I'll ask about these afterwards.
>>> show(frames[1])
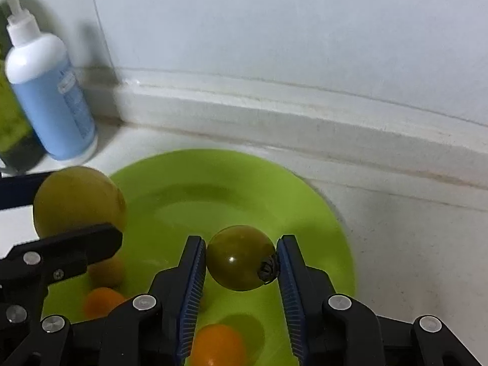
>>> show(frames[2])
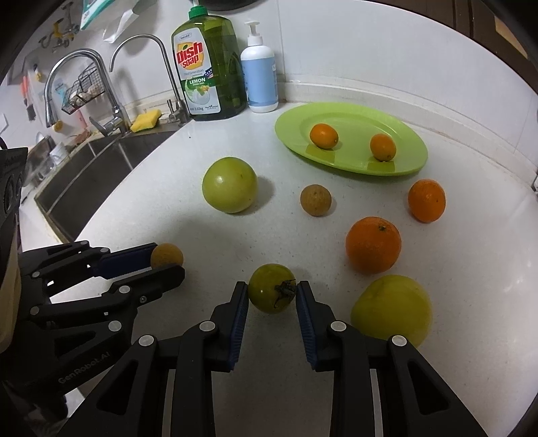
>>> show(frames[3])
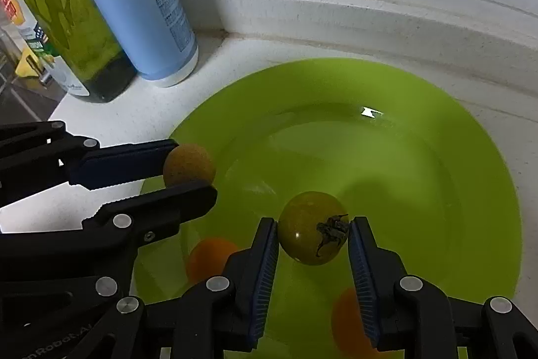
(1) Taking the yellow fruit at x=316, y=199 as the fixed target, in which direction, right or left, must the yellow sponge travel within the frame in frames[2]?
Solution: right
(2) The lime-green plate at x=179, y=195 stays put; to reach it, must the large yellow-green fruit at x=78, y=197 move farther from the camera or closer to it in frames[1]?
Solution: farther
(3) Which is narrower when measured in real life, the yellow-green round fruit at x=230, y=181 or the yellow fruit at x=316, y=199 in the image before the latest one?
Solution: the yellow fruit
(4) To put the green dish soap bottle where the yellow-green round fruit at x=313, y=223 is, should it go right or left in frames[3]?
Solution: right
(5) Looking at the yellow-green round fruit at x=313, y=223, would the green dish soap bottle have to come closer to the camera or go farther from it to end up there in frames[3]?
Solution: closer
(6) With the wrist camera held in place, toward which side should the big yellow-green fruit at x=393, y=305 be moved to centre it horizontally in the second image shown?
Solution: left
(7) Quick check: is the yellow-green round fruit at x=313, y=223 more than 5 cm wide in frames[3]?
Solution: no
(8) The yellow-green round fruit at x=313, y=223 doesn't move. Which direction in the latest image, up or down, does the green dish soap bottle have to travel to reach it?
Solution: down
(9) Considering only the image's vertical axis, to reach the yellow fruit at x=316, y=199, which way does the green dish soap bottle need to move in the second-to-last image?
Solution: down
